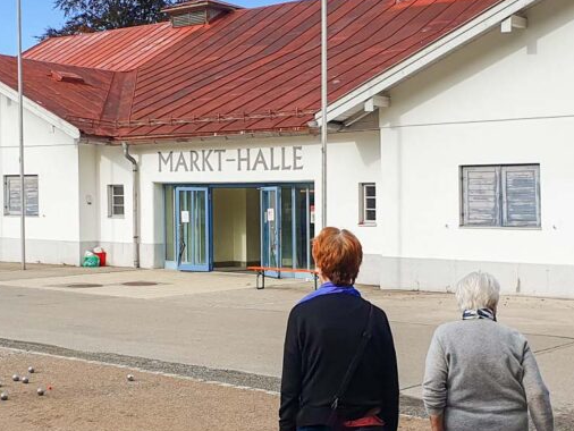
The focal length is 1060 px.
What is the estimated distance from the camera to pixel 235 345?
1396 cm

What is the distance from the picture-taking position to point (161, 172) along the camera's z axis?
27.2 metres

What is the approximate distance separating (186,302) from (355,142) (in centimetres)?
571

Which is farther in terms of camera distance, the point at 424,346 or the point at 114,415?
the point at 424,346

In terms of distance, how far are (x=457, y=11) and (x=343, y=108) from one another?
643cm

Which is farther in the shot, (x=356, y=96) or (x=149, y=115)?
(x=149, y=115)

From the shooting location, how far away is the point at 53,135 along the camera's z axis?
94.7 feet

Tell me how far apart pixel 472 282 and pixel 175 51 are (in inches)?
1144

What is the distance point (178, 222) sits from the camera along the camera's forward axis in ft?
89.8

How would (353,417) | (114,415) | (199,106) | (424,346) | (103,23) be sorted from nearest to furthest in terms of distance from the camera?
(353,417), (114,415), (424,346), (199,106), (103,23)

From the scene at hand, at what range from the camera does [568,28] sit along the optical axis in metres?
19.5

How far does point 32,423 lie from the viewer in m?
8.68

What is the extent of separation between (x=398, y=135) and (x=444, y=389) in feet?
56.1

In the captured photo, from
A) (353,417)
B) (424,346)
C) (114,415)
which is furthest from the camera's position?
(424,346)

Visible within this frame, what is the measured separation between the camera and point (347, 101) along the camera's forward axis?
21654mm

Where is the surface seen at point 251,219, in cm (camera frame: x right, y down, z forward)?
(-100, 11, 2960)

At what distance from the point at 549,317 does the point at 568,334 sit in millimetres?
2065

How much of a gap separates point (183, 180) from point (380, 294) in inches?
297

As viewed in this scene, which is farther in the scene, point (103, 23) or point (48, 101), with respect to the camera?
point (103, 23)

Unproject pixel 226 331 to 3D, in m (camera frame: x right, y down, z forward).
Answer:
(-0.88, 1.69, 15.39)

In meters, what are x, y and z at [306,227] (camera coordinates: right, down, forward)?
(0.45, 0.28, 24.67)

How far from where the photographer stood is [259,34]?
31.0 metres

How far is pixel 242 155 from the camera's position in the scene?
2534cm
